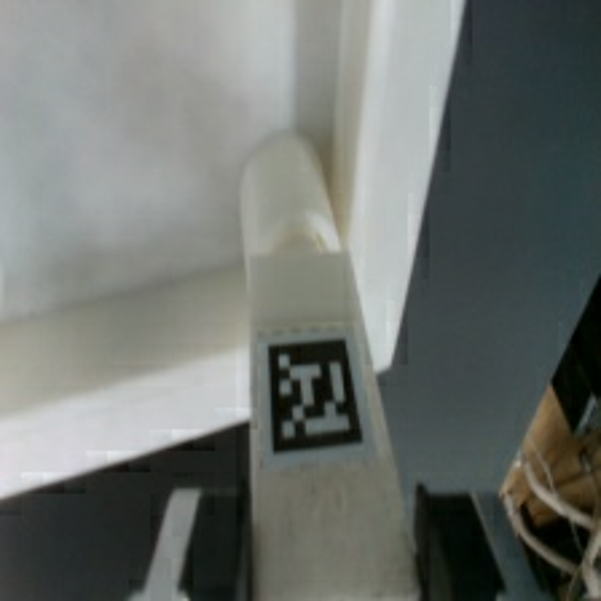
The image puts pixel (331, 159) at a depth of 160 mm.
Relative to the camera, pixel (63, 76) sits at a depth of 126 mm.
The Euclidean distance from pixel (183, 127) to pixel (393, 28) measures 70 mm.
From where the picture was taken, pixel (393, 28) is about 115 mm away.
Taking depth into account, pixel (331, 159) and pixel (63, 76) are 89 mm apart.
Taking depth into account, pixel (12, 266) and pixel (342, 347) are 126 mm apart.
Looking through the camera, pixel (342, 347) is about 89 mm away.
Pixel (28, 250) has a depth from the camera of 148 mm.
